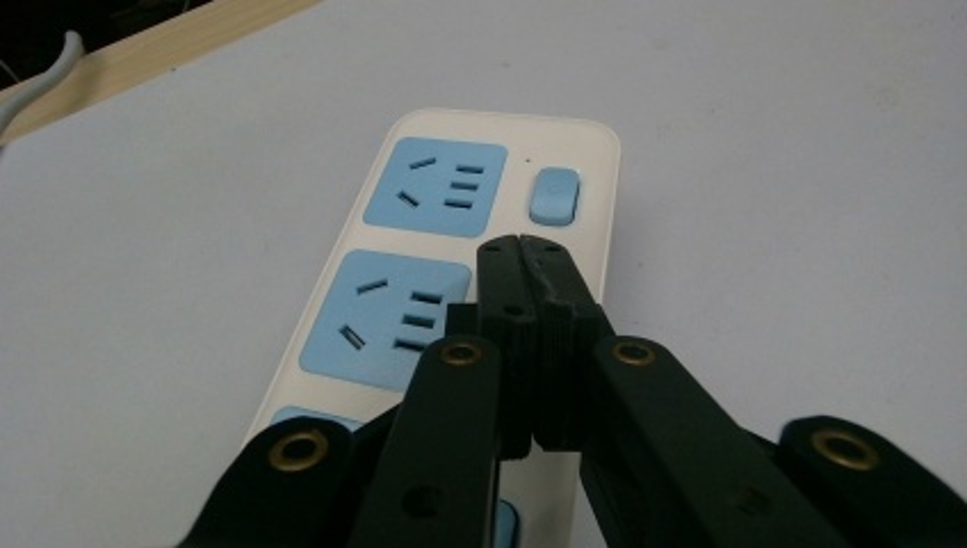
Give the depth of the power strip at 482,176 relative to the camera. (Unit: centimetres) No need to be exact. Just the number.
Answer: 14
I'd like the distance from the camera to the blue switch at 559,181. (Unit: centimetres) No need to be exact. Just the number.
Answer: 13
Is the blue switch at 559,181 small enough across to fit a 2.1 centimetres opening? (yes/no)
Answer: yes
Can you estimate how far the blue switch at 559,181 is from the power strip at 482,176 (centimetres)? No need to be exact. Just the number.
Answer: 2
